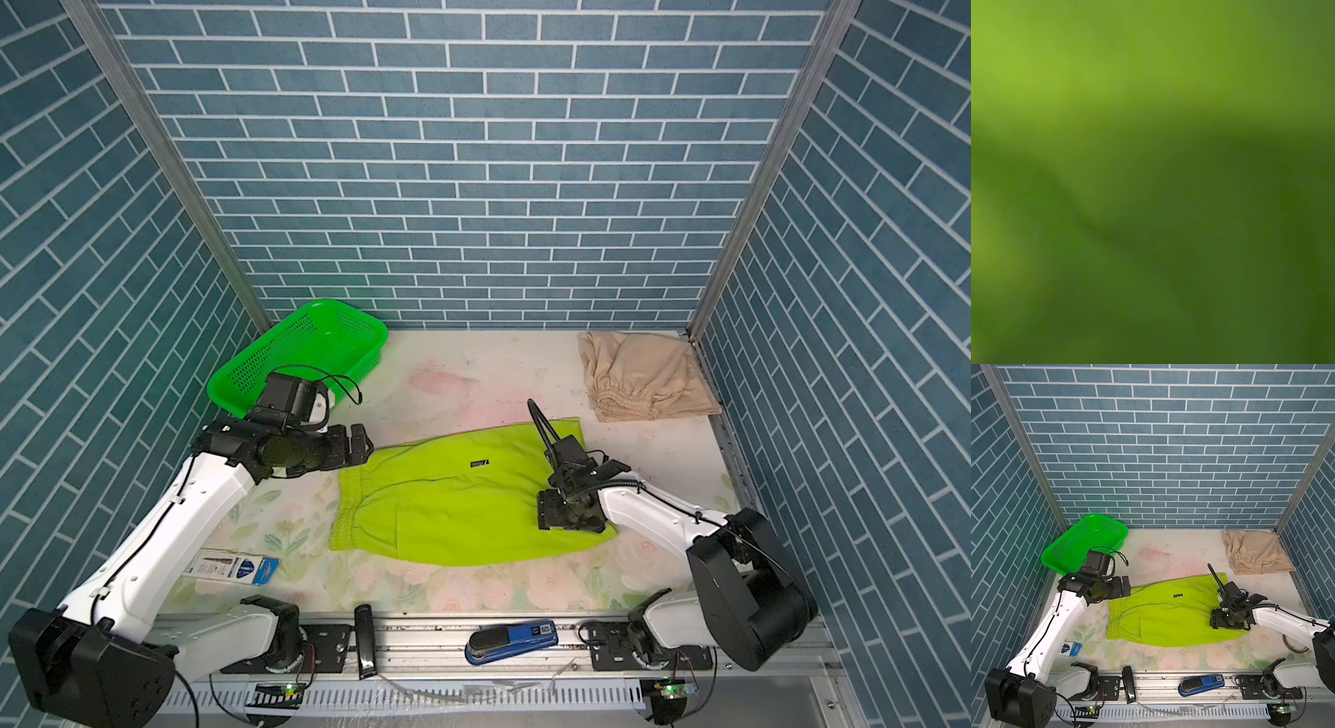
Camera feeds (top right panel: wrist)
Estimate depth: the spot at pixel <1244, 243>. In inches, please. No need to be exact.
4
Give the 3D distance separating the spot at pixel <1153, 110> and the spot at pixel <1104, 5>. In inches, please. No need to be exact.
1
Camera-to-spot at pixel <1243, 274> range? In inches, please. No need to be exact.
4
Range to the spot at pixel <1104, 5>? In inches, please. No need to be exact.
3
